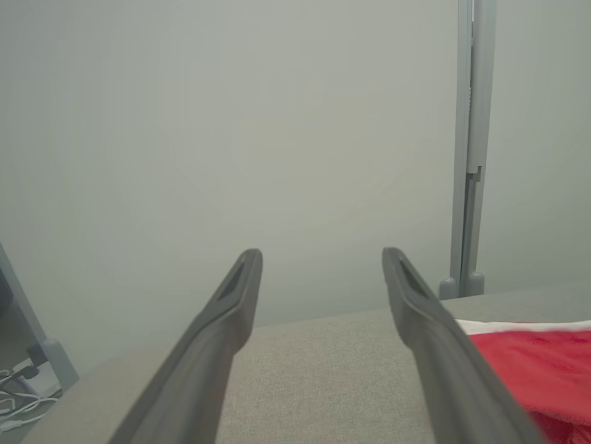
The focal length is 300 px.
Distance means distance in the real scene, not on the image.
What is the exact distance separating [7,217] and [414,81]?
81.7cm

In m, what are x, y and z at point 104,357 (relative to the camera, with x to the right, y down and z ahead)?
(-0.435, 0.311, 0.710)

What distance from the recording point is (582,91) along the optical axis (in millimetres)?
571

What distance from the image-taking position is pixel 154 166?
59.7 cm

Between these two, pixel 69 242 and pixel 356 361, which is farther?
pixel 69 242

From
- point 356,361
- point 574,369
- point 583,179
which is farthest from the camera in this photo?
point 583,179

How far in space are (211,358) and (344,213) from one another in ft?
1.904

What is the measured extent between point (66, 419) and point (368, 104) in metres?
0.636

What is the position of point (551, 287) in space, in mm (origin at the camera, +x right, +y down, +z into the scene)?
(384, 98, 407)

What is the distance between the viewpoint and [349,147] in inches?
23.60

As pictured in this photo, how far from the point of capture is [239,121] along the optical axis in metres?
0.583

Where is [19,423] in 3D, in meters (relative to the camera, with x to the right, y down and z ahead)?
(-0.734, 0.534, 0.804)

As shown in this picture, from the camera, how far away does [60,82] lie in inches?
21.75

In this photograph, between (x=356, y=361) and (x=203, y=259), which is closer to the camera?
(x=356, y=361)

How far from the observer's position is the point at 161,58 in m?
0.550

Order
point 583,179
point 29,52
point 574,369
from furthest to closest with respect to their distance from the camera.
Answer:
point 583,179, point 29,52, point 574,369

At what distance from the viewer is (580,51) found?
549mm

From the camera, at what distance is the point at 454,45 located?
0.553 metres

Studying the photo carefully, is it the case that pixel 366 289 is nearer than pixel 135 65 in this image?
No

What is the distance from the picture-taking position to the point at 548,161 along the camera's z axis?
614mm

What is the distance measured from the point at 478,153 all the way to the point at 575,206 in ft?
0.962

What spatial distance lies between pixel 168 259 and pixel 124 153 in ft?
0.716

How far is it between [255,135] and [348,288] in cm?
38.0
